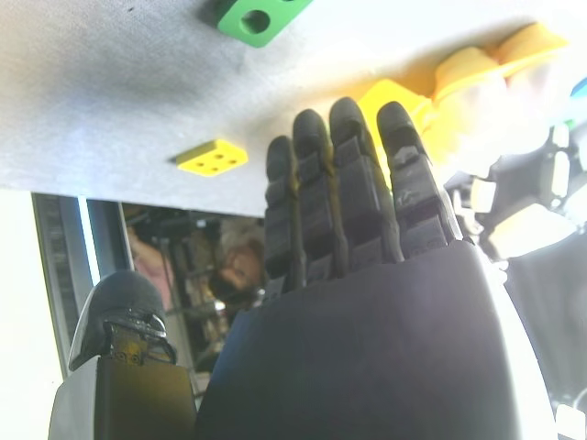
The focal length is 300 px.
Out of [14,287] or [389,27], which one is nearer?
[389,27]

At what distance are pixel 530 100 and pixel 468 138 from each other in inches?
1.50

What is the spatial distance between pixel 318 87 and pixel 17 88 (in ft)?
0.46

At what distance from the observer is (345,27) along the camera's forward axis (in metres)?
0.14

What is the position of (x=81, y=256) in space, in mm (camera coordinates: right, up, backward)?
(-282, -27, -364)

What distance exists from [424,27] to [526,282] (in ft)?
2.17

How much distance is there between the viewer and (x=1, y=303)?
0.966ft

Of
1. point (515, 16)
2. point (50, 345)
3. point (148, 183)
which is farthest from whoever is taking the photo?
point (50, 345)

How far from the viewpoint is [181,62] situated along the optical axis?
13.2cm

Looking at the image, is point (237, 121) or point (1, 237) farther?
point (1, 237)

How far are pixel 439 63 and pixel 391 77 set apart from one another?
3.2 cm

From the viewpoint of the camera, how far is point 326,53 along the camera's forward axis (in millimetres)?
151

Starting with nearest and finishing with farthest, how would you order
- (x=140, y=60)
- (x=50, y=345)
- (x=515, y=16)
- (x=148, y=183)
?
(x=140, y=60)
(x=515, y=16)
(x=148, y=183)
(x=50, y=345)

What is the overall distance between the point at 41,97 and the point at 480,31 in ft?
0.73

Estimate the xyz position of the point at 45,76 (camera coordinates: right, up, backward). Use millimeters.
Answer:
(-107, 63, -117)

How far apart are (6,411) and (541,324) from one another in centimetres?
83.1

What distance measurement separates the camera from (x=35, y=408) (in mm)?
297

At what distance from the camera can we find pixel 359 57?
0.16 meters

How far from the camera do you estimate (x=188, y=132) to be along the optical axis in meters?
0.19

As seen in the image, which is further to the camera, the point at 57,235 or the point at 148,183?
the point at 57,235

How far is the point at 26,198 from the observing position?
1.105ft

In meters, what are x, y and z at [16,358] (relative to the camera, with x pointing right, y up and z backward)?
(-0.299, -0.125, -0.294)

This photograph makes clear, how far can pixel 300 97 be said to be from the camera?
0.18 metres
